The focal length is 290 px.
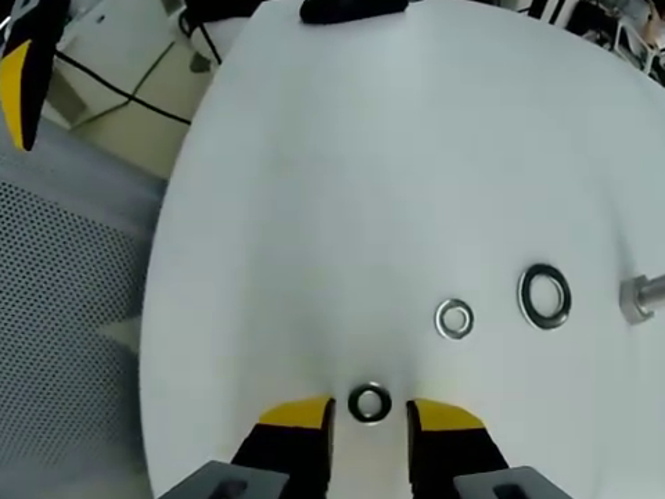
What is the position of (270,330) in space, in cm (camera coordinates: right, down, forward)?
(-2.9, 3.7, 13.1)

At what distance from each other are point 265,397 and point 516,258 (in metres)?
0.14

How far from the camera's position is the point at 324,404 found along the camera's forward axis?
0.09 metres

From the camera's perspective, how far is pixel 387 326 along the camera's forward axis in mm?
126

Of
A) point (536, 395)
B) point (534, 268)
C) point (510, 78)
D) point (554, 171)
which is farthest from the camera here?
point (510, 78)

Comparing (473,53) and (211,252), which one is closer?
(211,252)

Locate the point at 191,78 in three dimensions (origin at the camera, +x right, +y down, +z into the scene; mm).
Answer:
(-633, -764, 1037)

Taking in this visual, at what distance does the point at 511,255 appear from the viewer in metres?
0.13

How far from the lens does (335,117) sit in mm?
172

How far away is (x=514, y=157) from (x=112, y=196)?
0.26 meters

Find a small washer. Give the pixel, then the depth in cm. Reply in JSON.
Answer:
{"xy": [455, 319], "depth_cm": 12.3}

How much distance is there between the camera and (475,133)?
0.523 ft

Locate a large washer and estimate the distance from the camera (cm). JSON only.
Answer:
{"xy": [545, 295], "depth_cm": 12.1}

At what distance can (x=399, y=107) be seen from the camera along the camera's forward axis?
0.561ft

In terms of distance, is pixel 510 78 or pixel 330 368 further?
pixel 510 78

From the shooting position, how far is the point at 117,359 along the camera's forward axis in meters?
0.14

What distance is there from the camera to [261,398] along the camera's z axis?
12.0 cm

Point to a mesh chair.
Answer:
(31, 352)

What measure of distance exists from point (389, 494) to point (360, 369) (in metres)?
0.06

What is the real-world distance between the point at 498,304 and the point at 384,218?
7.0 cm
